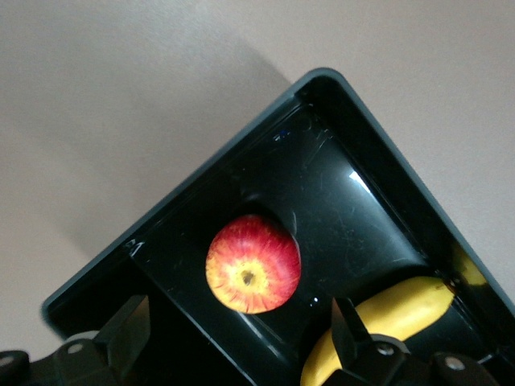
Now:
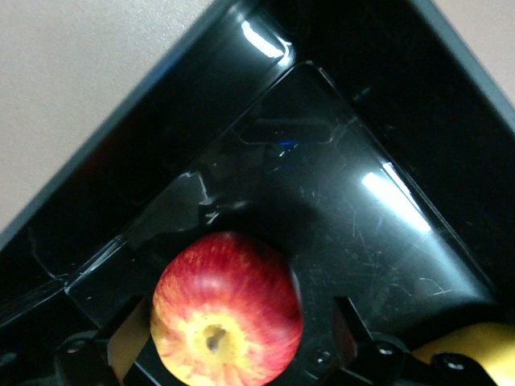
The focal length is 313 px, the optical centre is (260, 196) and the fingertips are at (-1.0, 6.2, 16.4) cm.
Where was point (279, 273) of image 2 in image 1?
[288, 239]
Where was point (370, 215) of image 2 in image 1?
[347, 205]
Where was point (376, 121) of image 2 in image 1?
[350, 144]
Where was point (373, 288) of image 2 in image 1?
[347, 254]
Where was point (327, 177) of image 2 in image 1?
[318, 179]
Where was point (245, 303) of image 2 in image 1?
[267, 256]
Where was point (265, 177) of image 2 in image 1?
[278, 179]
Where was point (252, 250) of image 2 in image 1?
[271, 225]
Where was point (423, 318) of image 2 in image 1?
[380, 275]
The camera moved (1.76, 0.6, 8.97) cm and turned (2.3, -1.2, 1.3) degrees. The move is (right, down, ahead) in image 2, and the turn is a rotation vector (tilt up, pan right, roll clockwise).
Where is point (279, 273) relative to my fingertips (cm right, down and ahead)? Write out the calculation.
Match in image 1: (288, 239)
Lens distortion: small
Without the rotation = (288, 239) rotated by (-2.3, 1.2, -1.3) degrees = (296, 251)
Shift in y = 251 - 273 = -22 px
Pixels from centre = 251 - 196 = 55 px
Depth = (focal length × move down - pixels from centre × move ahead) / shift = (313 × 0.6 - 55 × 8.97) / (-22) = (187.8 - 493.35) / (-22) = -305.55 / (-22) = 13.9 cm
Right of the camera = (x - centre x) × depth / focal length = (279 - 260) × 13.9 / 313 = 0.8 cm
Down from the camera = (y - centre y) × depth / focal length = (273 - 196) × 13.9 / 313 = 3.4 cm
Offset = (right, down, depth) - fingertips = (0.8, 3.4, 13.9) - (-1.0, 6.2, 16.4) = (1.8, -2.8, -2.5) cm
Would the fingertips close on that exact spot? no
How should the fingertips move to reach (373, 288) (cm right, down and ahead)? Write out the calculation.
Match in image 1: (347, 254)
Lens distortion: small
Without the rotation = (347, 254) rotated by (-2.3, 1.2, -1.3) degrees = (356, 265)
Shift in y = 265 - 288 = -23 px
Pixels from centre = 265 - 196 = 69 px
Depth = (focal length × move down - pixels from centre × move ahead) / shift = (313 × 0.6 - 69 × 8.97) / (-23) = (187.8 - 618.93) / (-23) = -431.13 / (-23) = 18.7 cm
Right of the camera = (x - centre x) × depth / focal length = (373 - 260) × 18.7 / 313 = 6.8 cm
Down from the camera = (y - centre y) × depth / focal length = (288 - 196) × 18.7 / 313 = 5.5 cm
Offset = (right, down, depth) - fingertips = (6.8, 5.5, 18.7) - (-1.0, 6.2, 16.4) = (7.8, -0.7, 2.3) cm
Would the fingertips close on that exact spot? no
